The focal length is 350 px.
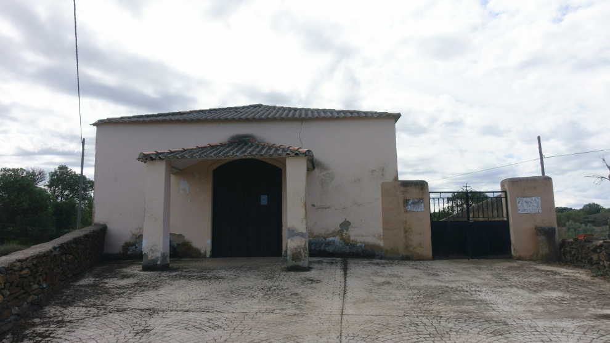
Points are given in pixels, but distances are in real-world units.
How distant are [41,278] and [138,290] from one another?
1.41 m

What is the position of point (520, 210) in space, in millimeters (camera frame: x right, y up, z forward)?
(5544, -999, 8906)

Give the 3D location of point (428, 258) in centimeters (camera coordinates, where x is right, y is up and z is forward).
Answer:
(317, -223, 887)

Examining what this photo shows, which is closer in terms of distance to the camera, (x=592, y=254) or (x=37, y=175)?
(x=592, y=254)

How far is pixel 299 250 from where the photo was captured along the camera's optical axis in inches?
278

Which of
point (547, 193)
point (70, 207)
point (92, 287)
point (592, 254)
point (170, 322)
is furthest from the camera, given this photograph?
point (70, 207)

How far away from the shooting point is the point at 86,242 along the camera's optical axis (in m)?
7.74

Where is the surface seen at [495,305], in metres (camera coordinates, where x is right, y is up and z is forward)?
(2.70, -1.90, 4.92)

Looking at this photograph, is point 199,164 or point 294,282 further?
point 199,164

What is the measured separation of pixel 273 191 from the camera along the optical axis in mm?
9352

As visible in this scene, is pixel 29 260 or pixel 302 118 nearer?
pixel 29 260

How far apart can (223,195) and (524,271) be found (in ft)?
23.9

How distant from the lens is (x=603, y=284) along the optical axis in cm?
607

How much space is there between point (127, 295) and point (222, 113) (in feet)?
19.9

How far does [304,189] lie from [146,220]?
11.3 feet

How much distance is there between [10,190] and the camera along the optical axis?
2764 centimetres

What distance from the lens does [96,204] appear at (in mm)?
9375

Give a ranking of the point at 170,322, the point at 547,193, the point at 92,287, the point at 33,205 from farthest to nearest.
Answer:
the point at 33,205
the point at 547,193
the point at 92,287
the point at 170,322

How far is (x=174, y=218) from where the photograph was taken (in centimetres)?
916

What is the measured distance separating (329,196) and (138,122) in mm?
5599

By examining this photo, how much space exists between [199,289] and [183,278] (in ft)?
3.18

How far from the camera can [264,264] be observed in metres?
7.92

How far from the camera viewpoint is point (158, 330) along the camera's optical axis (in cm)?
408
